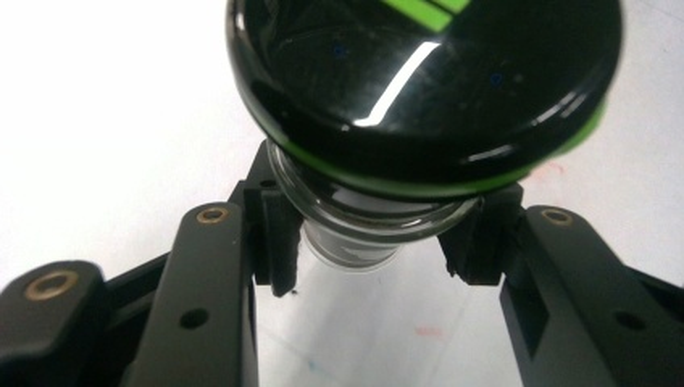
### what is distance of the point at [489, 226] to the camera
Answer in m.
~0.082 meters

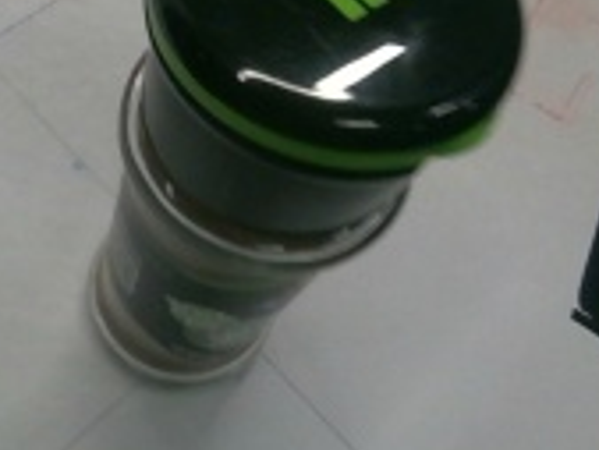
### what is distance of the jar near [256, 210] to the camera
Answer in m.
~0.096 meters

